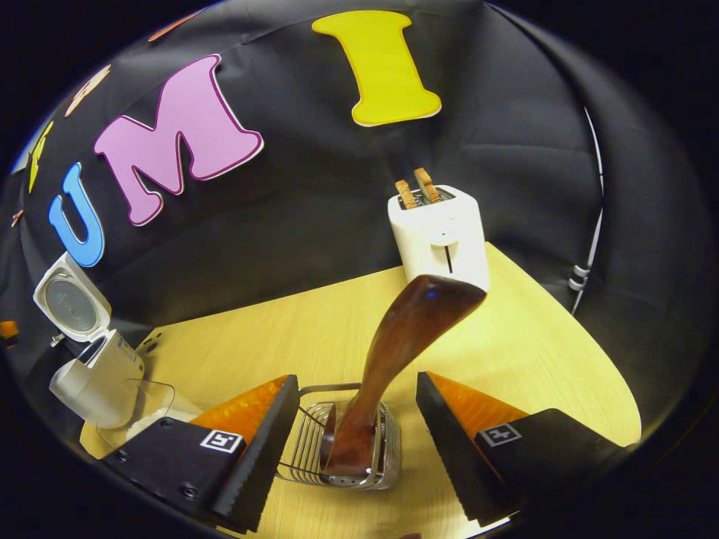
[request] Depth of the surface at (500, 381) from the viewer (centimetres)? Round it. Don't use digits.
[reply] twenty centimetres
[request] how far away is the surface at (227, 214) from the camera in this shot
Give it in centimetres. Round it. Don't use digits.
[reply] forty-two centimetres
[request] Does the surface at (214, 304) lie beyond 80 centimetres of the camera? True or false?
[reply] false
